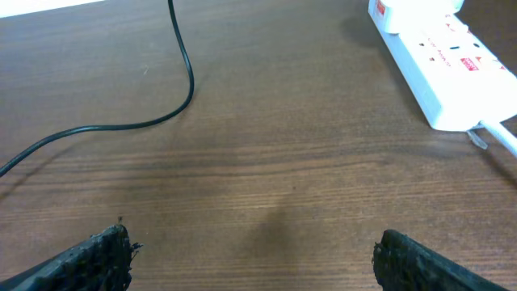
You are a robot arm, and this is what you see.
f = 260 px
[INFO] tool-frame planar end effector move to the white adapter at (462, 83): Right by 6.1 inches, then up by 1.3 inches
[INFO] forward distance from the fingertips along the approach axis to the white adapter at (462, 83): 5.0 inches
